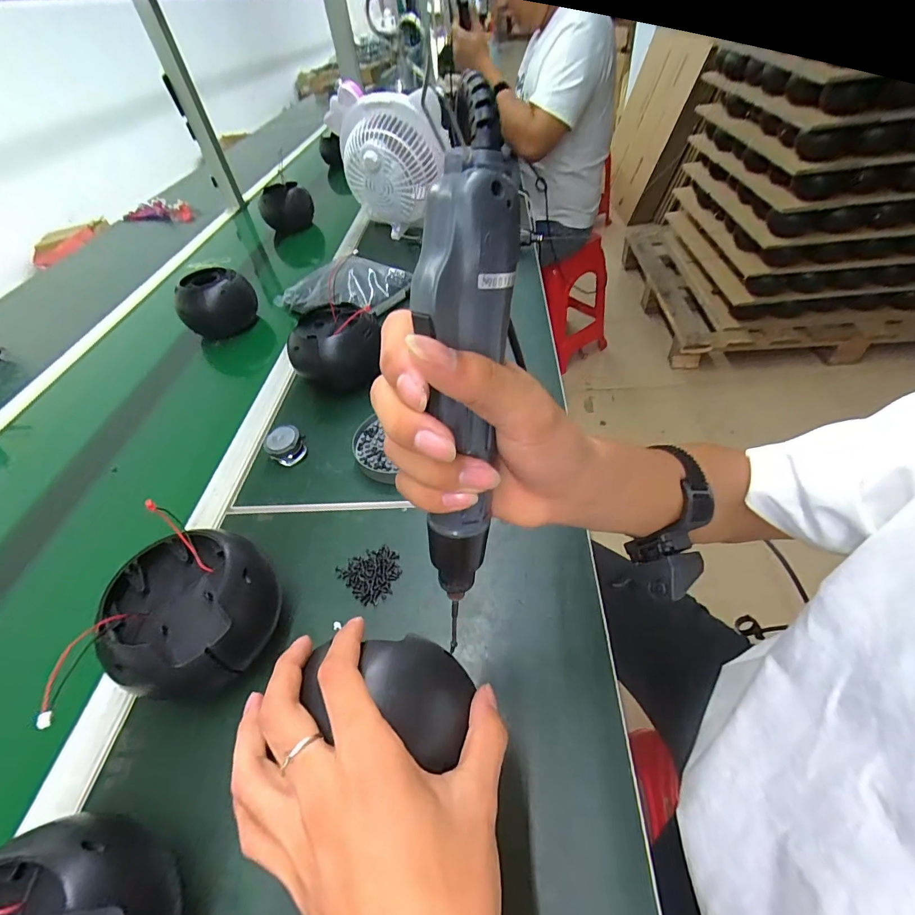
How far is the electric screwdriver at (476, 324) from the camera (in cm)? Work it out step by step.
Edges: (491, 86), (439, 584)
Real span across the view ≈ 22.8 cm
Apparent span = √((491 − 439)² + (584 − 86)²) = 501 px
Focal length ≈ 430 px
Distance from the camera = focal length × real span / apparent span = 430 × 22.8 / 501 = 19.6 cm
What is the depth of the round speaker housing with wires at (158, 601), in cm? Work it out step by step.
Edges: (163, 508), (40, 730)
Real span across the view ≈ 20.5 cm
Apparent span = √((163 − 40)² + (730 − 508)²) = 254 px
Distance from the camera = focal length × real span / apparent span = 430 × 20.5 / 254 = 34.7 cm
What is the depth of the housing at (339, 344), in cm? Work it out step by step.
Edges: (286, 348), (380, 348)
Real span across the view ≈ 13.6 cm
Apparent span = 380 − 286 = 94 px
Distance from the camera = focal length × real span / apparent span = 430 × 13.6 / 94 = 62.2 cm
